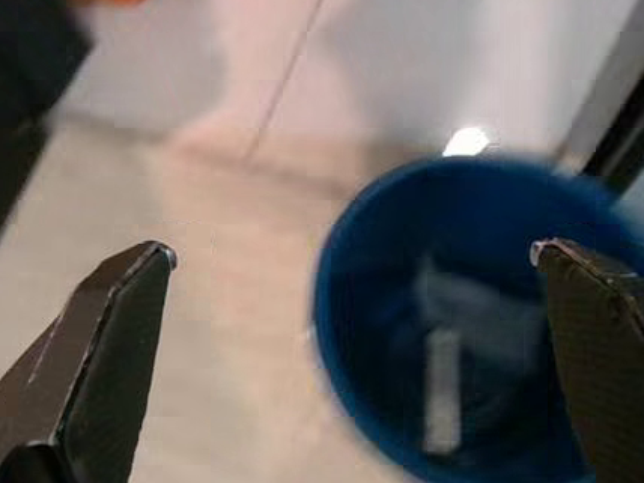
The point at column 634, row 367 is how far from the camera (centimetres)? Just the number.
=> 8.0
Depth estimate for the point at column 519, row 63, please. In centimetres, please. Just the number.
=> 89.6
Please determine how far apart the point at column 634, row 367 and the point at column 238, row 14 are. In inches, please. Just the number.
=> 38.9
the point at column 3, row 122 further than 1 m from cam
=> no
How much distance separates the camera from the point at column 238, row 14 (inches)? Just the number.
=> 38.3
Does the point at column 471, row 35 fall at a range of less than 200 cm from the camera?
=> yes
